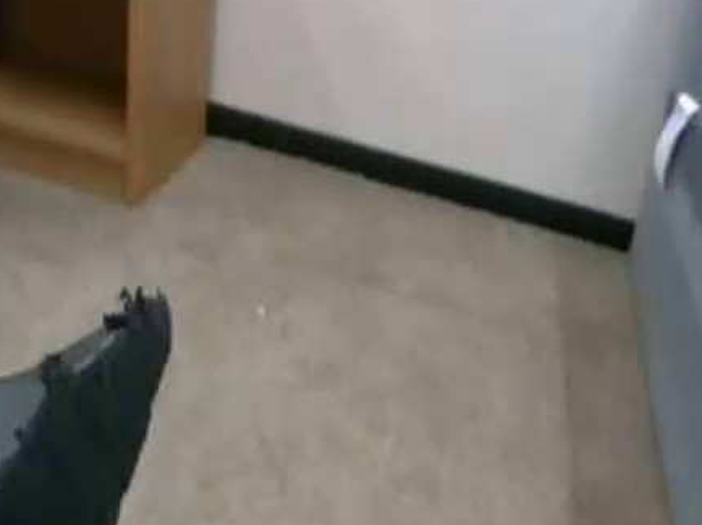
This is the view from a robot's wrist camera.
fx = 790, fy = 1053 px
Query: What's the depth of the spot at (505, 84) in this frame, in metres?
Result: Approx. 1.420 metres.
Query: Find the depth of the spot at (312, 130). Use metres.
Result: Approx. 1.520 metres.
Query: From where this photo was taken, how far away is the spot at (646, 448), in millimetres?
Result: Approx. 979 millimetres.
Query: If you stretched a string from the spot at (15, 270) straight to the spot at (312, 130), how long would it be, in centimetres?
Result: Approx. 61.1 centimetres.
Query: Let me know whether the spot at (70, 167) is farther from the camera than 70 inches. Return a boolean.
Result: False
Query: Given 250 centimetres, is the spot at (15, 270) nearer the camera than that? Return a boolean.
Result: True
